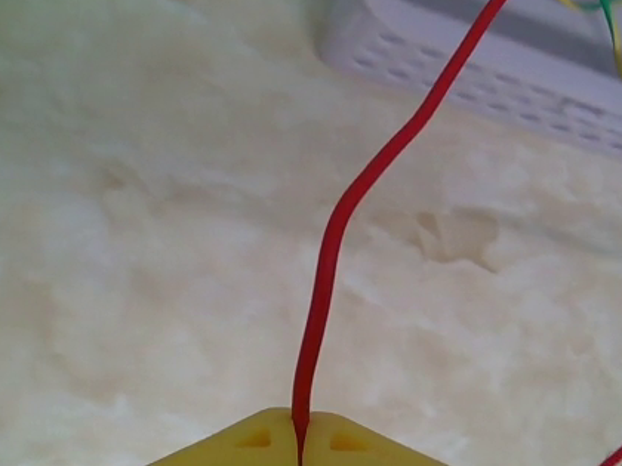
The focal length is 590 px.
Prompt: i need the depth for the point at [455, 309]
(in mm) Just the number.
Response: 255

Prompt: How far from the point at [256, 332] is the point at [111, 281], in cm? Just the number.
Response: 6.0

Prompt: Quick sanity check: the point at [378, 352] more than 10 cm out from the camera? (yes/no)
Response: Yes

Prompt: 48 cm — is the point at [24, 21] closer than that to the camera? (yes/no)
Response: Yes

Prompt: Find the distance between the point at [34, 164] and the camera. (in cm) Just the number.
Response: 21.6

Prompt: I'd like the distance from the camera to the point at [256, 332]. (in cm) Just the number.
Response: 23.4

